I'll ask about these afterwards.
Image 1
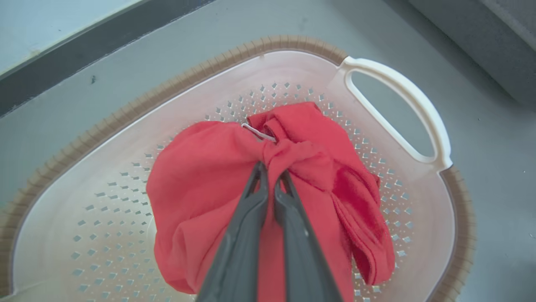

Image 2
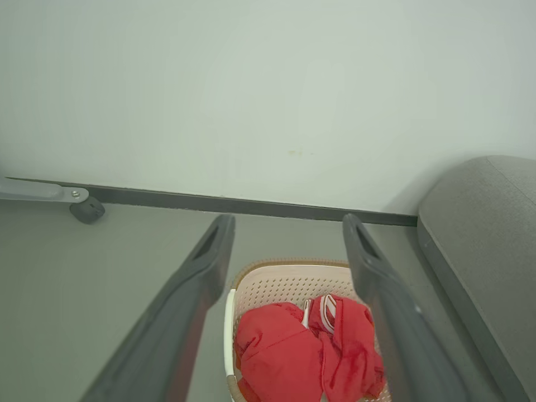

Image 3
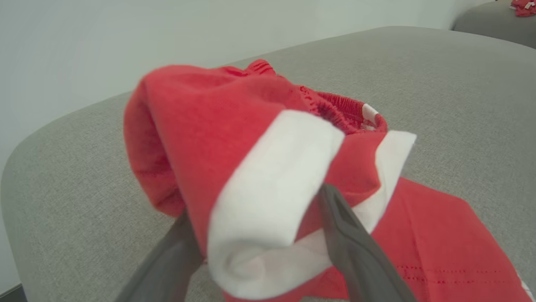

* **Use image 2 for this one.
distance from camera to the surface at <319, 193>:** 0.703 m.
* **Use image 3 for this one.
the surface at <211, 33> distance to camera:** 0.530 m.
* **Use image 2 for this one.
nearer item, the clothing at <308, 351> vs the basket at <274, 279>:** The clothing.
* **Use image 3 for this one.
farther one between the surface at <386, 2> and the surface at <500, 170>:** The surface at <386, 2>.
